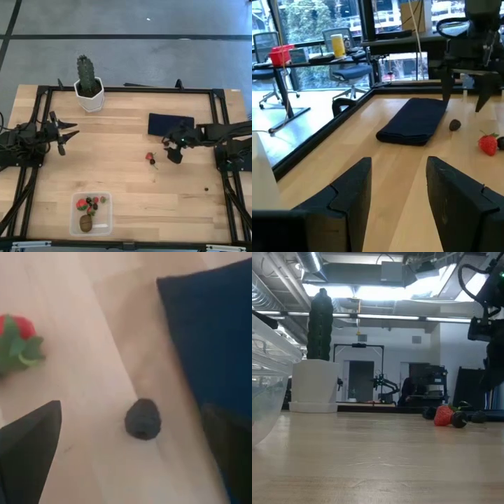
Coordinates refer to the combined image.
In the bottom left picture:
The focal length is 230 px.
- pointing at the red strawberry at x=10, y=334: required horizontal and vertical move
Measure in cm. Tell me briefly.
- Roughly 7.2 cm to the left and 3.2 cm up.
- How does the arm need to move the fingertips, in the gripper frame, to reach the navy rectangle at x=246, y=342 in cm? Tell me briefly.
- 7.9 cm to the right, 2.5 cm up and 5.3 cm forward in the hand's frame.
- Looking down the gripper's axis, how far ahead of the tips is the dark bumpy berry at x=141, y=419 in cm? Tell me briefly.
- 2.1 cm from the fingertips.
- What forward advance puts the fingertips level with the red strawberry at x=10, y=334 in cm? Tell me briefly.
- Close to 4.2 cm.
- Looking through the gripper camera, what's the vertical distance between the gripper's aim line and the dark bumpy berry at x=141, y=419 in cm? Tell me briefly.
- It's 1.5 cm down.
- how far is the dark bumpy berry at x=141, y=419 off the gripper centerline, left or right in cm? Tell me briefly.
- Maybe 0.7 cm to the right.
